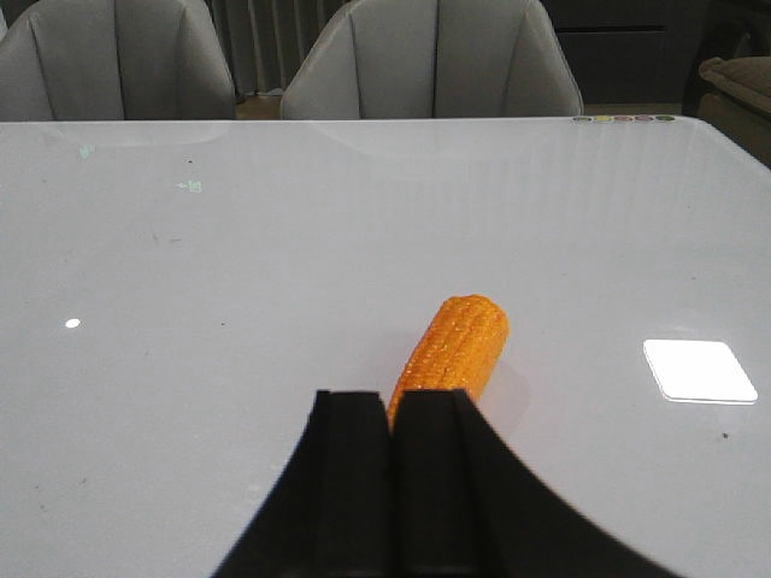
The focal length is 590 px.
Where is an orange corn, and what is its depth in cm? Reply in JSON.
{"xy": [458, 344], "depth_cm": 33.8}
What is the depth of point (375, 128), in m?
0.840
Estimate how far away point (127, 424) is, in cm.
35.0
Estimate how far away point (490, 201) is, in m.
0.611
